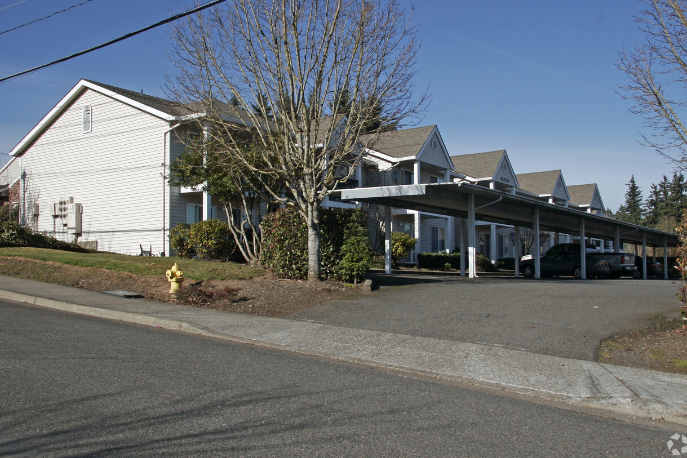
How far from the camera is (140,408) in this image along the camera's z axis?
5.41 metres

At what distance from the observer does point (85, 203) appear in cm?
2684

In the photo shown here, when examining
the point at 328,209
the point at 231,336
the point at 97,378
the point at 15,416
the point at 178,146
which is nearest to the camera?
the point at 15,416

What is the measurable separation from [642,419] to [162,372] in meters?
5.57

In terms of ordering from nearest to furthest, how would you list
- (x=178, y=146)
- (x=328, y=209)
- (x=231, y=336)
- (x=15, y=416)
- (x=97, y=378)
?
(x=15, y=416) → (x=97, y=378) → (x=231, y=336) → (x=328, y=209) → (x=178, y=146)

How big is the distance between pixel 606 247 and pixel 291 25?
60.4 metres

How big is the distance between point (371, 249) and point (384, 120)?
11.9 feet

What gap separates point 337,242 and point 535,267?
49.0 feet

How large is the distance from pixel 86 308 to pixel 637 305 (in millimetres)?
12241

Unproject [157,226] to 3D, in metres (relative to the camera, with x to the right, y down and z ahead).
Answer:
(-8.12, -0.10, 24.00)

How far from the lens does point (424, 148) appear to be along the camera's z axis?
34.0 meters

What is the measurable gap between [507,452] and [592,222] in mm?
30363

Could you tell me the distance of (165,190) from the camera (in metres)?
23.8

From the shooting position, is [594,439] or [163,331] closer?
[594,439]

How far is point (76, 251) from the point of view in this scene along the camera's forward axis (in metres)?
23.2

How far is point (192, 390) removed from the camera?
20.0ft

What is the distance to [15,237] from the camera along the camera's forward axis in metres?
21.4

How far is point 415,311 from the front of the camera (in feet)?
39.0

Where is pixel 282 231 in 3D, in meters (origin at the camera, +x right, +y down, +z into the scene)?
(-1.72, 0.08, 15.39)

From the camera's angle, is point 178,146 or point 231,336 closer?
point 231,336

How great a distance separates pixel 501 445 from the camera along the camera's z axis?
4847 mm

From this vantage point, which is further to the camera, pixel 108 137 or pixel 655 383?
pixel 108 137

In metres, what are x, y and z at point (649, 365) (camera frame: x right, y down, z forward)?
(4.40, 1.97, 7.88)
